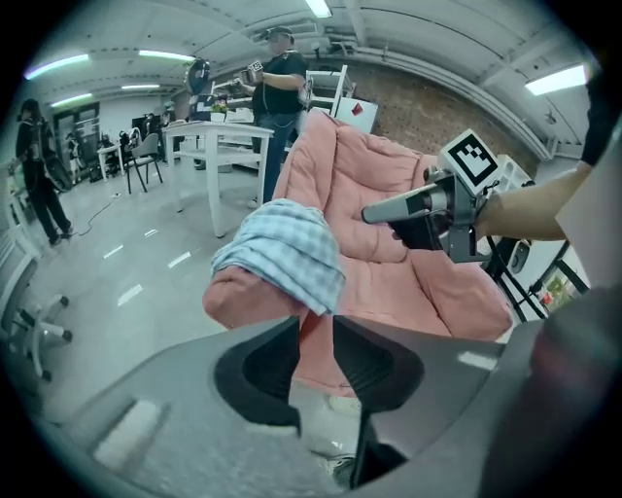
**Question:** Estimate the distance from the camera to point x=384, y=133. [centimetres]
**Answer:** Approx. 207.2 cm

**Question:** Estimate the distance from the camera to point x=234, y=287. [centimetres]
**Answer:** Approx. 12.4 cm

**Question:** Estimate the distance from the camera to point x=293, y=230. [centimetres]
**Answer:** Approx. 18.2 cm

**Question:** Estimate the distance from the camera to point x=306, y=277. [centimetres]
**Answer:** Approx. 16.8 cm

**Question:** Estimate the distance from the camera to point x=332, y=267. [centimetres]
**Answer:** Approx. 19.8 cm

